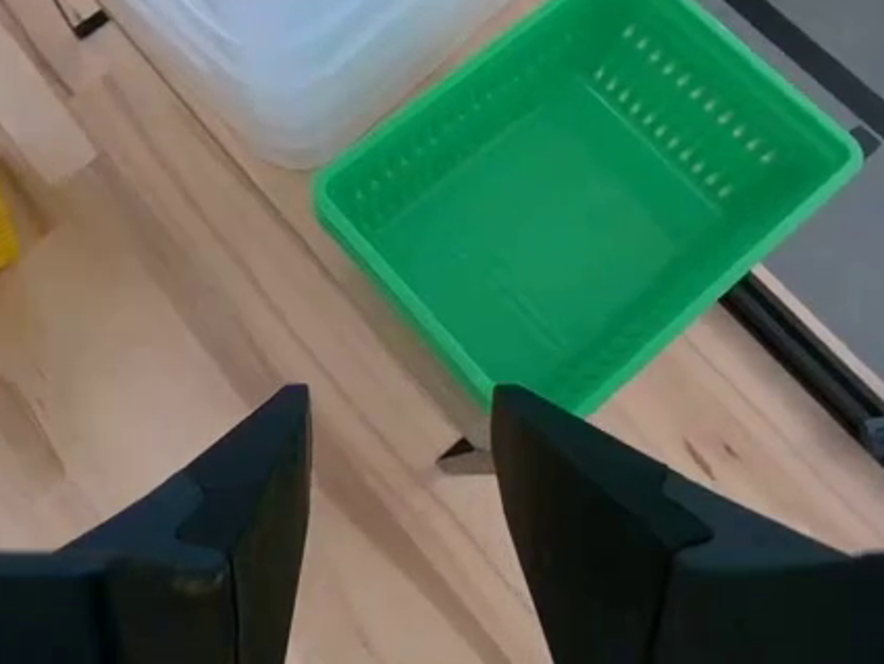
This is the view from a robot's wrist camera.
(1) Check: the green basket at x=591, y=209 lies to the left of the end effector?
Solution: No.
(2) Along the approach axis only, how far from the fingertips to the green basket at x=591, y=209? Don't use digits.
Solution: Seven inches.
